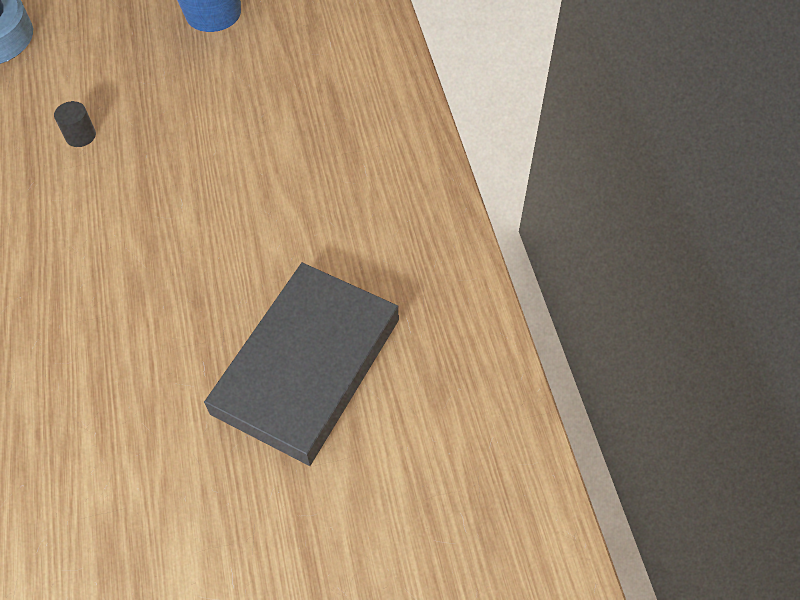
Which has more distance from the camera: pixel (x=629, y=241) or the cap at pixel (x=75, y=124)? Answer in JSON. -> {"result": "pixel (x=629, y=241)"}
Which has more distance from the camera: pixel (x=781, y=71) or the box at pixel (x=303, y=363)? Answer in JSON. -> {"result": "pixel (x=781, y=71)"}
Which has more distance from the camera: pixel (x=539, y=145) or pixel (x=386, y=345)? Answer in JSON. -> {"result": "pixel (x=539, y=145)"}
Give the depth of pixel (x=319, y=445) relative to the camera. [meters] Answer in JSON. -> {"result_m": 0.653}
Checking: how far is the cap at pixel (x=75, y=124) from the box at pixel (x=303, y=363) (meters)? Answer in JSON. -> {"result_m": 0.325}
Estimate depth: pixel (x=275, y=322). [meters] Answer in JSON. -> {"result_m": 0.689}
